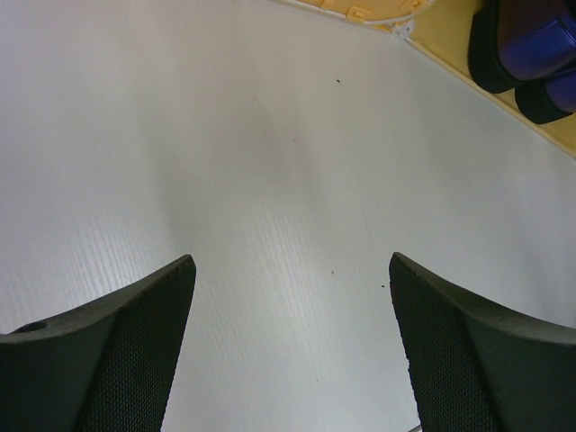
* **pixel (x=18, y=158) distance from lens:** 27.0cm
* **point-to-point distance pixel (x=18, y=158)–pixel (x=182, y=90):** 13.8cm
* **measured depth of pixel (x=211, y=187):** 31.9cm
